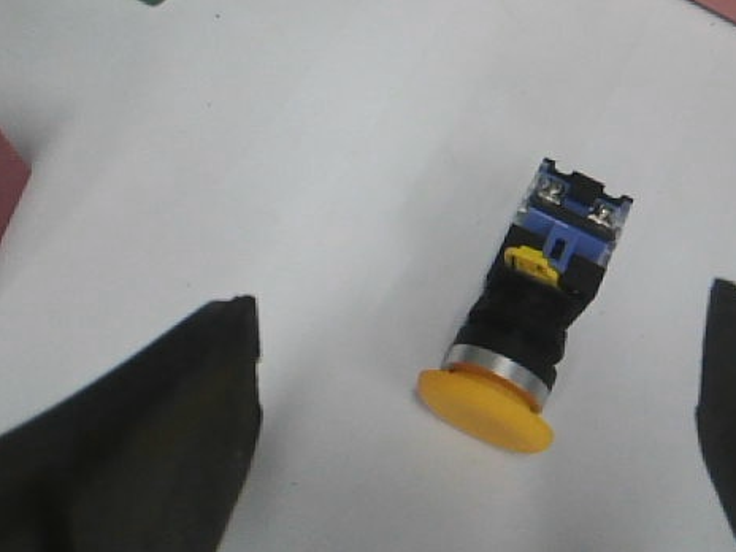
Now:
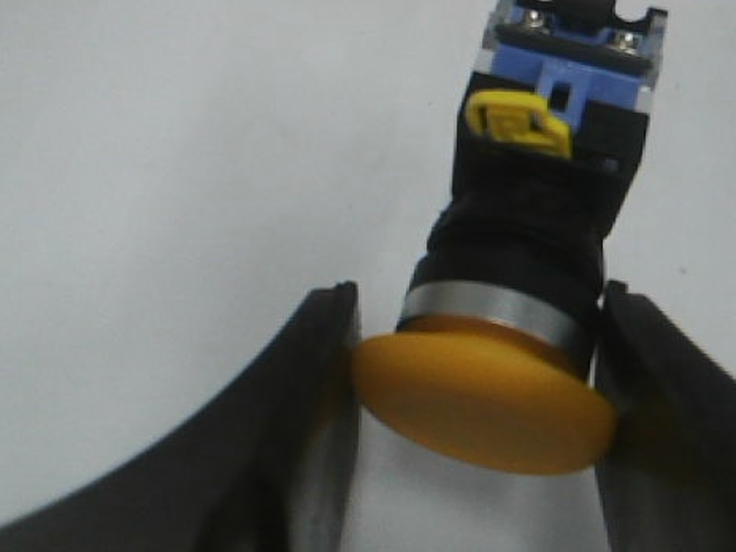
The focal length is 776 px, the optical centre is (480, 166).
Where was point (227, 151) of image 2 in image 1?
[410, 155]
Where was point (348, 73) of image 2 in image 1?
[507, 119]
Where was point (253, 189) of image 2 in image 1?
[421, 188]
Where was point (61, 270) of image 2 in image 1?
[288, 208]
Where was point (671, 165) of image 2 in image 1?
[724, 260]
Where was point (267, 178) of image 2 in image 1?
[432, 183]
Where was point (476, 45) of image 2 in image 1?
[607, 123]
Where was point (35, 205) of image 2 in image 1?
[281, 158]
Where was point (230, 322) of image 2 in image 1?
[385, 277]
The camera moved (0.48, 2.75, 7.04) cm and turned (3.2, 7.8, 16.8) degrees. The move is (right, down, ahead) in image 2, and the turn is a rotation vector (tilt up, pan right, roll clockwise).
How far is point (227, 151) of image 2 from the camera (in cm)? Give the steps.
Match in image 1: (410, 155)
Lens distortion: small
With the camera's turn undone = (410, 155) rotated by (-3.2, -7.8, -16.8) degrees = (309, 235)
Shift in y = 235 - 151 = 84 px
Pixels from centre = 235 - 166 = 69 px
Depth = (focal length * move down - pixels from centre * move ahead) / shift = (776 * 2.75 - 69 * 7.04) / 84 = (2134 - 485.76) / 84 = 1648.24 / 84 = 19.6 cm
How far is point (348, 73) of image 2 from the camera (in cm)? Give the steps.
Match in image 1: (507, 119)
Lens distortion: small
With the camera's turn undone = (507, 119) rotated by (-3.2, -7.8, -16.8) degrees = (394, 171)
Shift in y = 171 - 73 = 98 px
Pixels from centre = 171 - 166 = 5 px
Depth = (focal length * move down - pixels from centre * move ahead) / shift = (776 * 2.75 - 5 * 7.04) / 98 = (2134 - 35.2) / 98 = 2098.8 / 98 = 21.4 cm
